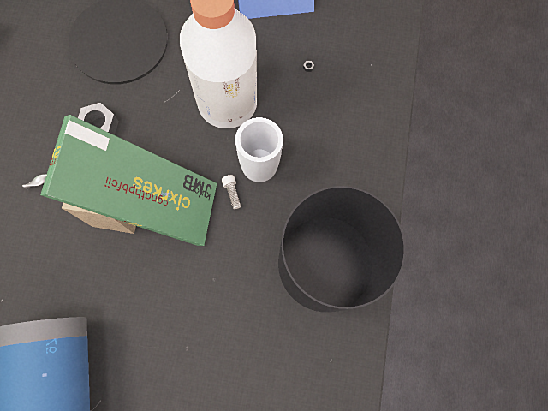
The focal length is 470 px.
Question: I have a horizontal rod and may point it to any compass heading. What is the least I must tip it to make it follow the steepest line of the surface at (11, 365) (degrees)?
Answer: 20°

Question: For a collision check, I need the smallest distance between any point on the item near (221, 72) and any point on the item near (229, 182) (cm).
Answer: 5 cm

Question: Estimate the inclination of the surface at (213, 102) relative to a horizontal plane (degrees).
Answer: 90°

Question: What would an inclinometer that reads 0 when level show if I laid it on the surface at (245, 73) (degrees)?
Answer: 90°

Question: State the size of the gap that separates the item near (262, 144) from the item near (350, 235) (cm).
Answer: 5 cm

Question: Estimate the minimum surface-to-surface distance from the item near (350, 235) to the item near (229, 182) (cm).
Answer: 5 cm

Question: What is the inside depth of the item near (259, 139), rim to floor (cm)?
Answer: 6 cm

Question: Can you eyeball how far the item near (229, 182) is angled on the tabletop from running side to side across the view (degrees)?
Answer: 72°

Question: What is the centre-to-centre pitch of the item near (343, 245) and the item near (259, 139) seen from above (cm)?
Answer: 11 cm

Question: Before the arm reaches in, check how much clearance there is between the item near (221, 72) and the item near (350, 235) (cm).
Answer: 12 cm

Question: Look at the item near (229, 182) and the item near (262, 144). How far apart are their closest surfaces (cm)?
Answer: 1 cm

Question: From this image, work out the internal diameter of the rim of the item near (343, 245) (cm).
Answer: 9 cm

